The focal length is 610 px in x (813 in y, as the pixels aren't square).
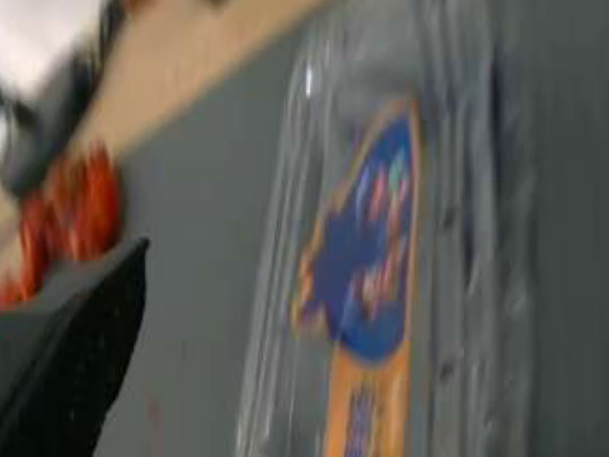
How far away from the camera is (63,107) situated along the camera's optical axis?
64.4 centimetres

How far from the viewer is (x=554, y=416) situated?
171 millimetres

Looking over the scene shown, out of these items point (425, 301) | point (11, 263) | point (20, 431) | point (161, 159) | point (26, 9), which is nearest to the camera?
point (20, 431)

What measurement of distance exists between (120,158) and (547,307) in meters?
0.409

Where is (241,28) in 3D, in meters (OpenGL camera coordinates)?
(-0.046, 0.112, -0.461)

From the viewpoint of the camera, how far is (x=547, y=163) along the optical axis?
0.210m

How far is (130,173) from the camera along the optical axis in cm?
48.8

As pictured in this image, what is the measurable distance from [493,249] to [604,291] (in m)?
0.042

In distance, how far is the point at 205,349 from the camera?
12.19 inches

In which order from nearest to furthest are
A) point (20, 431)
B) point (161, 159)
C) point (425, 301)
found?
point (20, 431) < point (425, 301) < point (161, 159)

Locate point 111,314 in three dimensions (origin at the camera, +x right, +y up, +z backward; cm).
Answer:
(-3.2, -1.1, -10.5)

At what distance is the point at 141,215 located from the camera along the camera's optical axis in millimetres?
438

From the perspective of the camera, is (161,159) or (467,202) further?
(161,159)

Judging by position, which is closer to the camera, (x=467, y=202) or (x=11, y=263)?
(x=467, y=202)

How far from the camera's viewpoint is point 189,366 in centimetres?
31.4

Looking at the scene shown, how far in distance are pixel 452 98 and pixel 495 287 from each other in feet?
0.248

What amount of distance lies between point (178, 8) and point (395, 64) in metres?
0.359

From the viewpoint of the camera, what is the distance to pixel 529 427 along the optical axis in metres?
0.175

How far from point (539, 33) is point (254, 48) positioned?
0.232m

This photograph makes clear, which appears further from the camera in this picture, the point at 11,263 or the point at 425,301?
the point at 11,263

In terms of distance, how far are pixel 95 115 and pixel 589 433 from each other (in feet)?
1.836

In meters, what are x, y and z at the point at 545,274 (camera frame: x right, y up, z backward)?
(0.079, -0.012, -0.192)

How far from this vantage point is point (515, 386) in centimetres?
18.3
